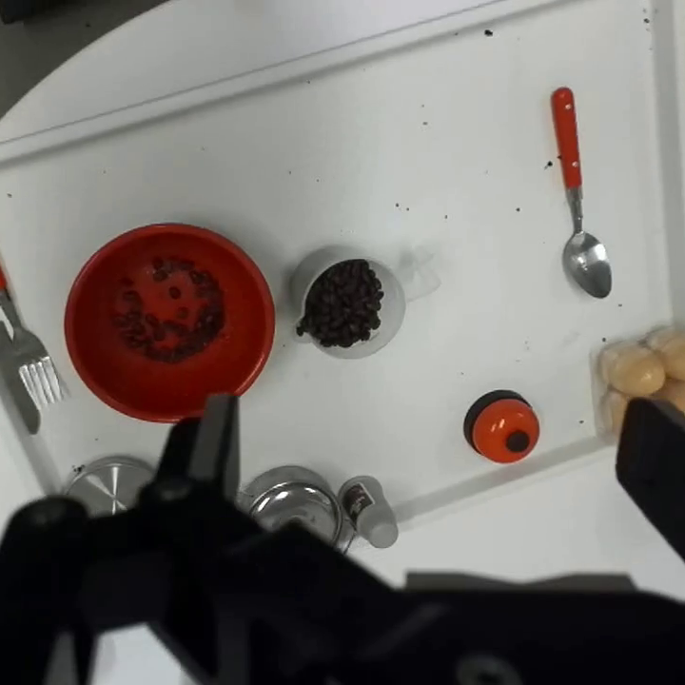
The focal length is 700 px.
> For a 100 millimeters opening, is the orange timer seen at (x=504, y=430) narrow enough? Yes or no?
yes
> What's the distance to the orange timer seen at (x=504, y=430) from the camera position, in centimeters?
65.4
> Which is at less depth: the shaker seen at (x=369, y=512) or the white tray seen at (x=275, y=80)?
white tray
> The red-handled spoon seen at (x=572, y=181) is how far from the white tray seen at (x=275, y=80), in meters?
0.282
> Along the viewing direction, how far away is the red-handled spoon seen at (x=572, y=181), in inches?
24.6
